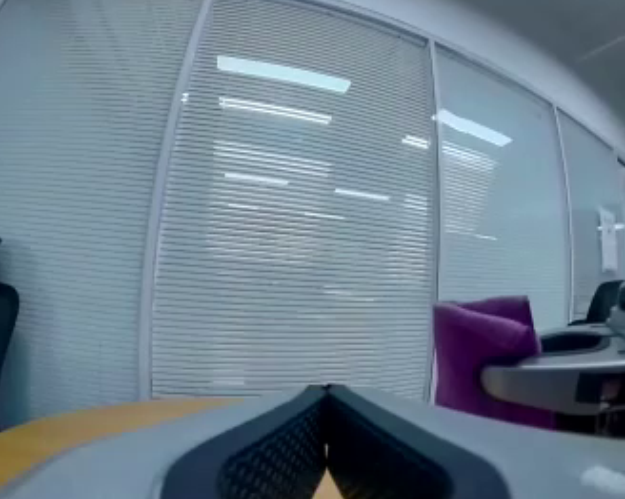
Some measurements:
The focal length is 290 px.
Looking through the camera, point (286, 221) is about 106.4 centimetres away.
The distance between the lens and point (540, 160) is 149.0 centimetres.
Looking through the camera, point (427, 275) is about 119.3 centimetres away.
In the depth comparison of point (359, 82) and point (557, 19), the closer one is point (359, 82).
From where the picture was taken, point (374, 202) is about 115.7 centimetres away.
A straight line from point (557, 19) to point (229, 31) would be 320.9 centimetres long.
